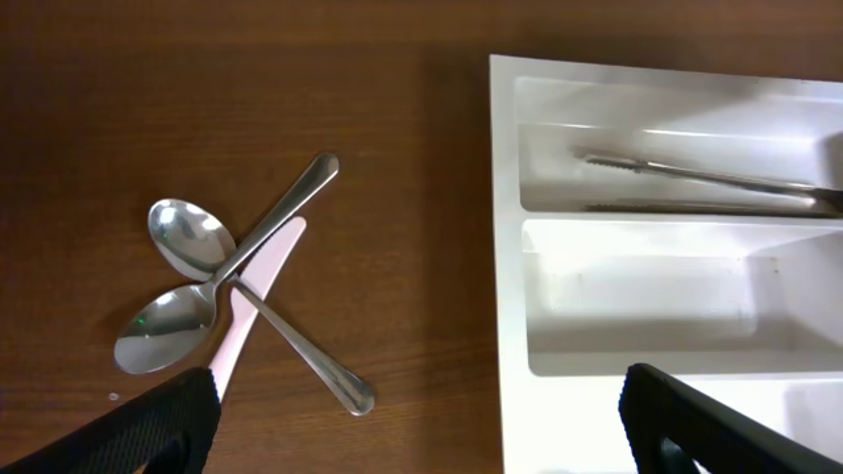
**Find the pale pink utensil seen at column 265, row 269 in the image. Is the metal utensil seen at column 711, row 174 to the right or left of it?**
right

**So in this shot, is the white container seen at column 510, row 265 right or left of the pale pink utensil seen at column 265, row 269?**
right

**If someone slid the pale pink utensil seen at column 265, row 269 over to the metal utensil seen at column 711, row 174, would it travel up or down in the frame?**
up

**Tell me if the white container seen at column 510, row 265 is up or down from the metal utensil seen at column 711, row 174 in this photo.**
down

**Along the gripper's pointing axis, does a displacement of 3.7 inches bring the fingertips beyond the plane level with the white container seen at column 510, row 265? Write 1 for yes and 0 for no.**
0

